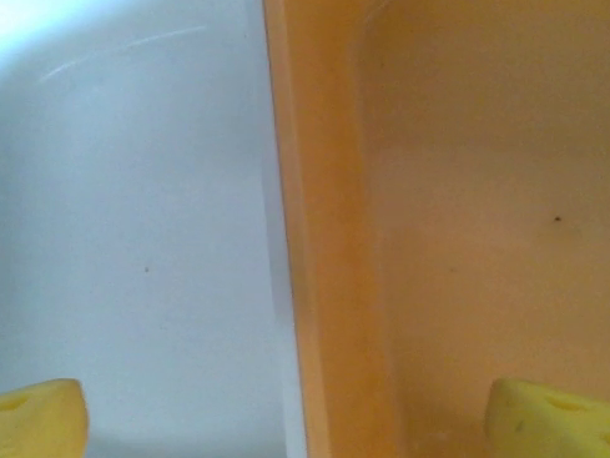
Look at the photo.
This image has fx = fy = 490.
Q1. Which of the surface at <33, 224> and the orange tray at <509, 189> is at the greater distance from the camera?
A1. the surface at <33, 224>

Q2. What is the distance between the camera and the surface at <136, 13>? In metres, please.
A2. about 0.22 metres

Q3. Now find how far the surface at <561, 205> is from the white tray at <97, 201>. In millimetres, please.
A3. about 193 millimetres

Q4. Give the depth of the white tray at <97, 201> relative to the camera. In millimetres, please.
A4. about 224 millimetres

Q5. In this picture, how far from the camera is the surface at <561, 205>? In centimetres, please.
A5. about 18 centimetres

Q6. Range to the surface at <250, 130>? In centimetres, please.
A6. about 21 centimetres

